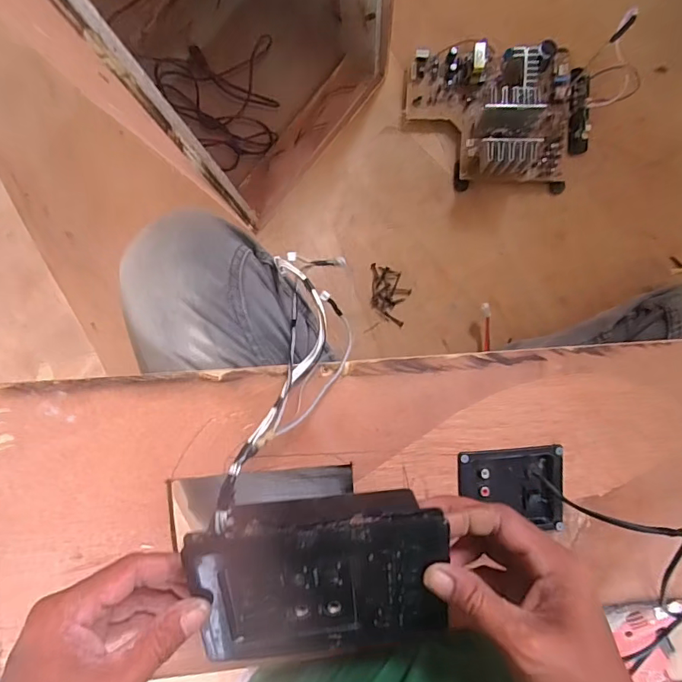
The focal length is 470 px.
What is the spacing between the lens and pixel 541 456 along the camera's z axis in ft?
1.343

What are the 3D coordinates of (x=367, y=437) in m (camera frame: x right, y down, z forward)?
(0.023, 0.081, 0.389)

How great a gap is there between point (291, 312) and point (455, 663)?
1.011ft

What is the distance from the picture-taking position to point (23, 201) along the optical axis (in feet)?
2.021

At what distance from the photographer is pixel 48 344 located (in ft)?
2.037

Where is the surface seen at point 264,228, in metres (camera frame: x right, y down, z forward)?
(-0.097, -0.144, 0.592)

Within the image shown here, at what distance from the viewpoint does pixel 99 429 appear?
0.363 metres

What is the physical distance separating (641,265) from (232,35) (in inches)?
23.23

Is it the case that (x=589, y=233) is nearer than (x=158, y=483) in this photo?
No

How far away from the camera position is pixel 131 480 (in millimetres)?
369

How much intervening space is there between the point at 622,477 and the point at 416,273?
0.311 metres

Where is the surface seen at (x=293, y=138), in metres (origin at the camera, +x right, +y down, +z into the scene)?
(-0.060, -0.255, 0.587)

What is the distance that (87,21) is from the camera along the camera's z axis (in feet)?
0.757

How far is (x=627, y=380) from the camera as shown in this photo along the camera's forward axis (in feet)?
1.351

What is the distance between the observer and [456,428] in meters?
0.396

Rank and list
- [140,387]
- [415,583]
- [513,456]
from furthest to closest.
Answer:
[513,456] > [140,387] > [415,583]

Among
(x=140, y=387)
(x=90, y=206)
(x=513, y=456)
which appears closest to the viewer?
(x=140, y=387)

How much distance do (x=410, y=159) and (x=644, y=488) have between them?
0.436 metres

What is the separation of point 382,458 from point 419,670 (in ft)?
0.511

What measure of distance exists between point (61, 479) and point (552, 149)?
60.8 cm

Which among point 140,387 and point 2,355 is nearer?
point 140,387

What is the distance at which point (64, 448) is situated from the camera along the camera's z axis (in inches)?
14.15

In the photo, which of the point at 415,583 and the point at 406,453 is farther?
the point at 406,453
